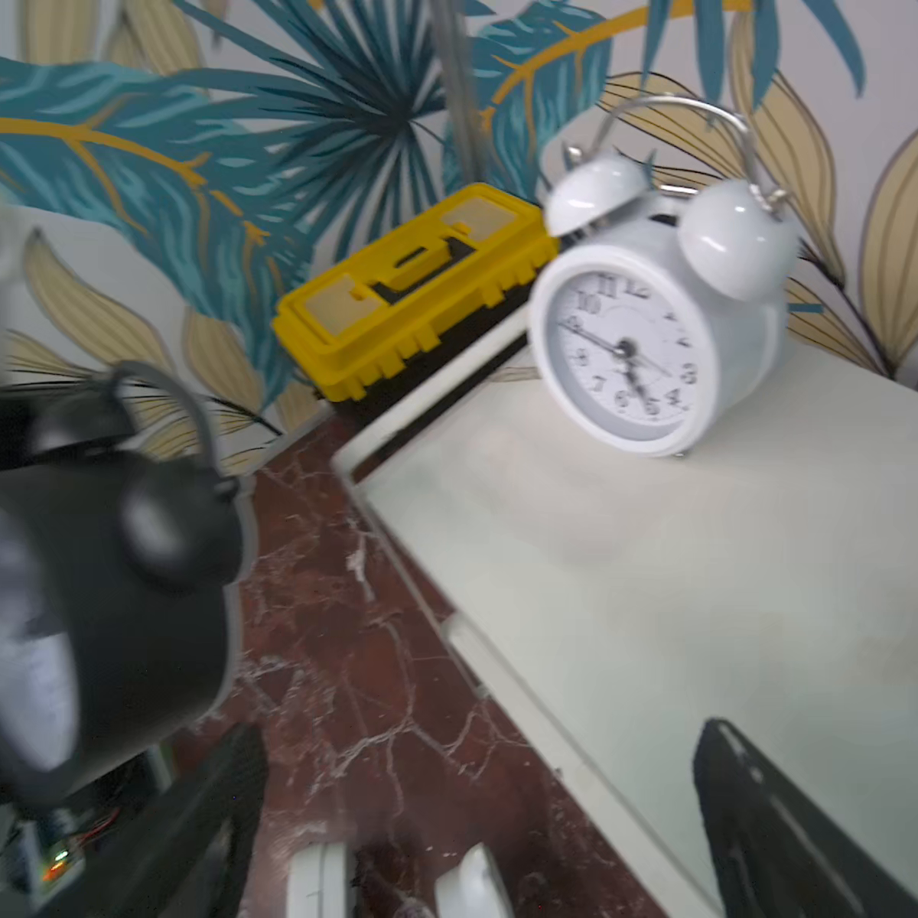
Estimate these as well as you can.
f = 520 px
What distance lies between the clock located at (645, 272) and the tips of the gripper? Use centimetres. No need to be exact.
13 centimetres
